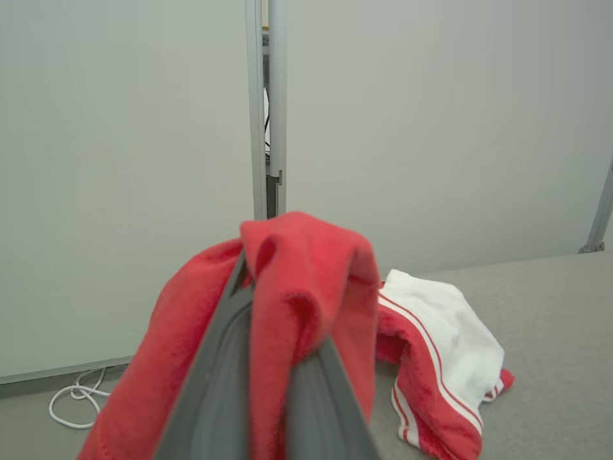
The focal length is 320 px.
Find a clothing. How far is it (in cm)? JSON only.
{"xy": [436, 340], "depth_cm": 26.3}
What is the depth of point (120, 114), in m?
0.596
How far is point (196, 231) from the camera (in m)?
0.707
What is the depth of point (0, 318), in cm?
66.3
